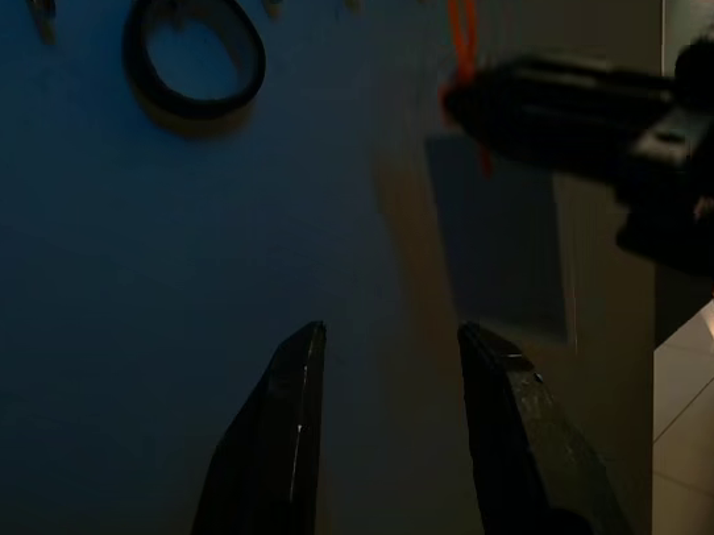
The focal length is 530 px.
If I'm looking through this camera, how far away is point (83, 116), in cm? 16.5 centimeters
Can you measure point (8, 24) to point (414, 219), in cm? 18.0 centimeters
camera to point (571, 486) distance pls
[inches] 2.6 inches
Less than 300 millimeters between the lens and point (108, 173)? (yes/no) yes
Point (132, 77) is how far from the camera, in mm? 173 millimeters
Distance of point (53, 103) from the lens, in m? 0.158 meters
